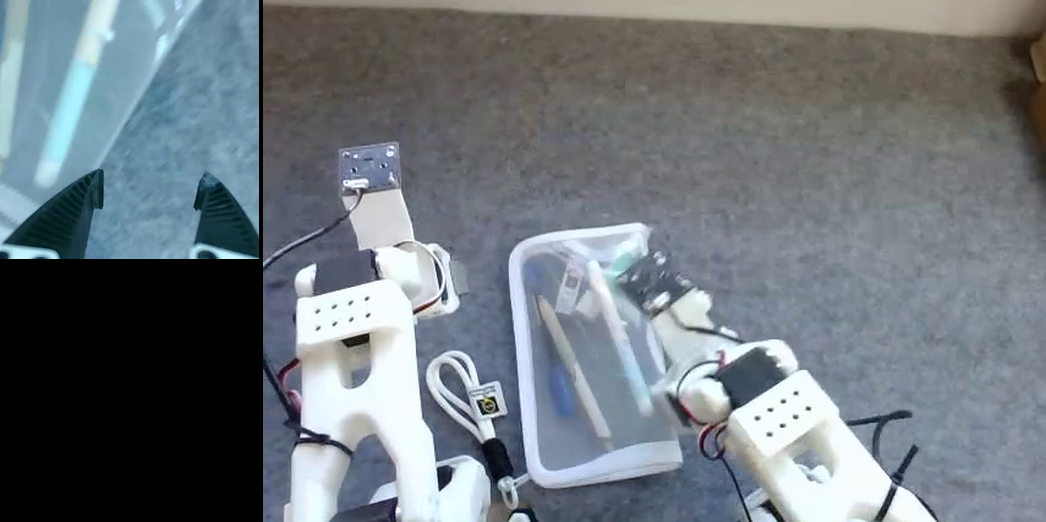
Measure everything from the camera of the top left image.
**Depth to the pouch at pixel (120, 81), please.**
Approximately 149mm

**Out of the spot at pixel (45, 247) and the spot at pixel (227, 133), which one is the farther away?**
The spot at pixel (227, 133)

**Need depth of the spot at pixel (97, 186) from the camera.**
Approximately 114mm

